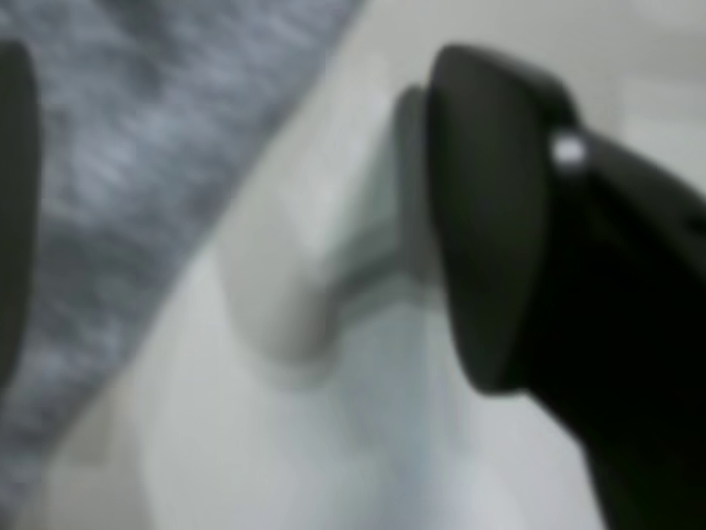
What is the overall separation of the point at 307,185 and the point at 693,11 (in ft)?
0.184

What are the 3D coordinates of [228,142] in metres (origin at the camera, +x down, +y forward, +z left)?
(-0.017, 0.111, 0.018)

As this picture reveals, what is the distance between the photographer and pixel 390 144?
0.381 feet

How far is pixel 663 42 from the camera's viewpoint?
0.112m

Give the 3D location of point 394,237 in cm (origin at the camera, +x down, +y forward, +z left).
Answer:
(-0.4, 12.0, -0.5)

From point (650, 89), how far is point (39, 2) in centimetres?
8.4

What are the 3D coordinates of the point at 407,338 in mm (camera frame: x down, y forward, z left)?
(10, 125, -7)

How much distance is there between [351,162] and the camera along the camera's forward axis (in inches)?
4.59

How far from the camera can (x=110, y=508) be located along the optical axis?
126 millimetres

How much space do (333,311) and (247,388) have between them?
18 mm

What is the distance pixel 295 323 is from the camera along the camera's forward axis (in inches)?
4.81

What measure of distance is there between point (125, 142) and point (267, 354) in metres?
0.038

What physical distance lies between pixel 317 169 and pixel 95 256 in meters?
0.034

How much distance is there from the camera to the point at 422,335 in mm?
125

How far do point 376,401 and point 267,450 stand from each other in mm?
18

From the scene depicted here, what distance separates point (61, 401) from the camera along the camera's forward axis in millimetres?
118

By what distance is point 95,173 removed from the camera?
108 mm

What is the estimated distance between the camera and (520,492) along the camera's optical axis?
13.3 centimetres
